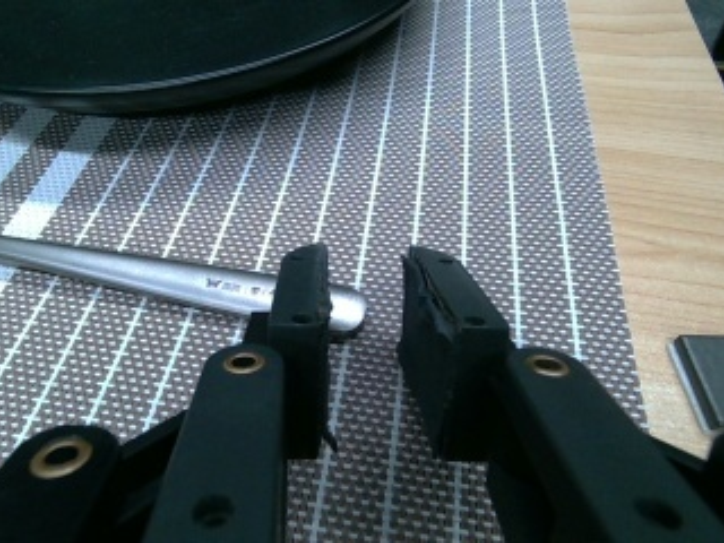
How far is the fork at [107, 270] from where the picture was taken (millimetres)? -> 117mm.
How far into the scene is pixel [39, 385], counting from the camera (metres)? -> Looks like 0.104m.
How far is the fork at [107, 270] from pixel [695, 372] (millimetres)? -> 137mm or so.
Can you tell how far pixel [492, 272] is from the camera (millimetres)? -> Roughly 126mm from the viewpoint.
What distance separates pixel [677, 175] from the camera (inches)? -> It's about 5.9in away.
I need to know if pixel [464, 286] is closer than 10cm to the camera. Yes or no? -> yes
